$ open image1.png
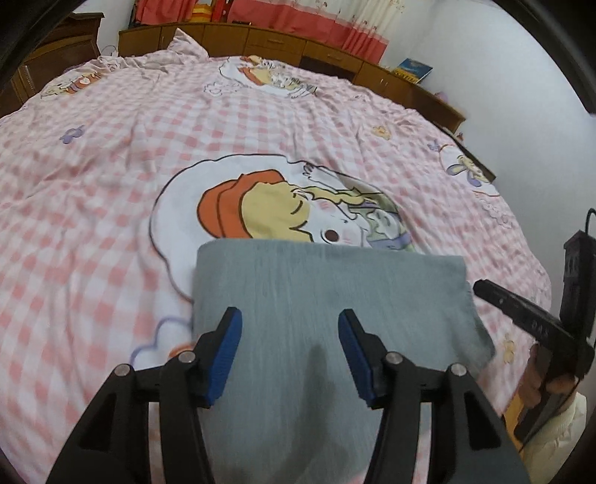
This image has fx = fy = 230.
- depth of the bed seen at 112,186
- approx. 211 millimeters
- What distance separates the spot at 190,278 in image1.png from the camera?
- approx. 168 millimeters
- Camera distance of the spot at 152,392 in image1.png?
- approx. 62 millimeters
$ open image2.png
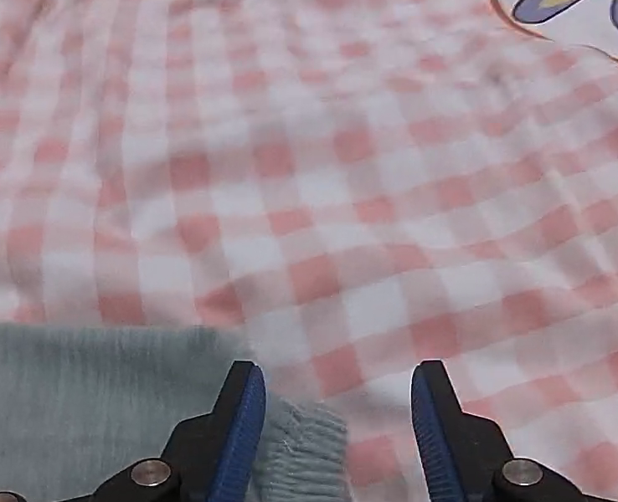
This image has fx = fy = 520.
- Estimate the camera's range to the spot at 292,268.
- approx. 192 millimeters
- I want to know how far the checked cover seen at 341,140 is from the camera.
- approx. 234 millimeters
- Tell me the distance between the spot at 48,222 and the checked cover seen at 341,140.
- approx. 134 millimeters
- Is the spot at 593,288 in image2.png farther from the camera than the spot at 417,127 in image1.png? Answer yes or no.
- no
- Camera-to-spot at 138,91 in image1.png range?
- approx. 358 millimeters
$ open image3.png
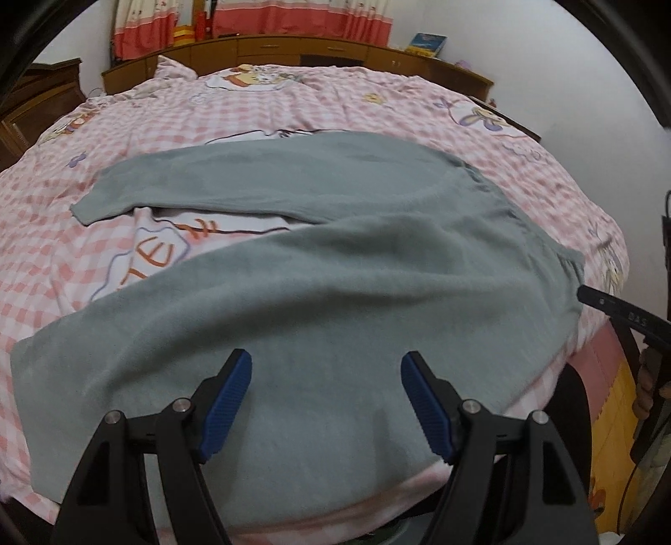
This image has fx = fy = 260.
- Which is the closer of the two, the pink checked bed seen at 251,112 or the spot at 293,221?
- the spot at 293,221
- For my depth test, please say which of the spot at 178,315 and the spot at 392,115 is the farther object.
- the spot at 392,115
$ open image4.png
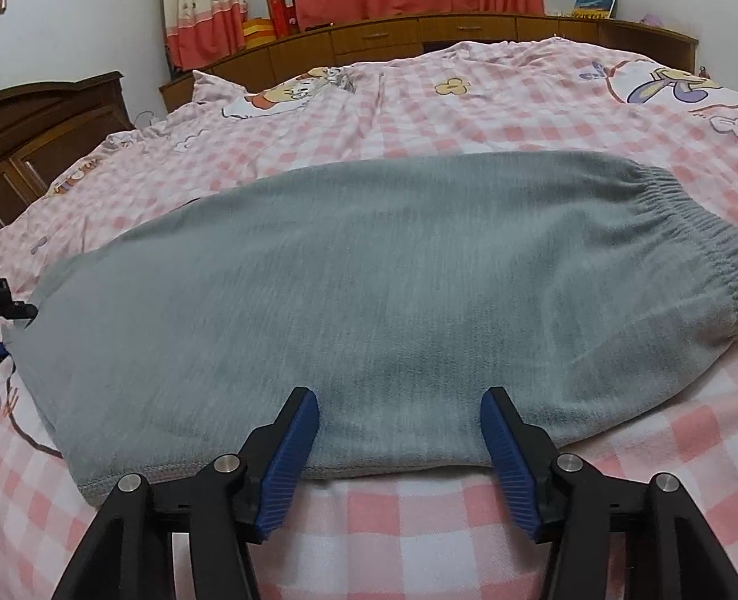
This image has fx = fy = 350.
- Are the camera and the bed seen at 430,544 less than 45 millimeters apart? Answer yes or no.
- no
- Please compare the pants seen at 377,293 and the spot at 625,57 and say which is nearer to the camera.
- the pants seen at 377,293
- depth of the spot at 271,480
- approx. 75 millimeters
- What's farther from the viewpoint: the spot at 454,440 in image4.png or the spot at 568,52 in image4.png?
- the spot at 568,52 in image4.png
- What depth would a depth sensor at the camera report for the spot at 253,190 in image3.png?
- approx. 227 millimeters
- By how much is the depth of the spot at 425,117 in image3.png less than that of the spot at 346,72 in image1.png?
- 1114 millimeters
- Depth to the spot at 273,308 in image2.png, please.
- approx. 183 millimeters
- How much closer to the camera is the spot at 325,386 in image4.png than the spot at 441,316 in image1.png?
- 75 millimeters
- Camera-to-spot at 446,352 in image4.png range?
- approx. 120 millimeters
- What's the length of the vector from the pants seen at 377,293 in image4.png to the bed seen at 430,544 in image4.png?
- approx. 96 millimeters
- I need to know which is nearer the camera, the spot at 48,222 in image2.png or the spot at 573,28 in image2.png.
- the spot at 48,222 in image2.png
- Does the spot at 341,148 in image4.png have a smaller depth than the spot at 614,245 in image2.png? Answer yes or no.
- no
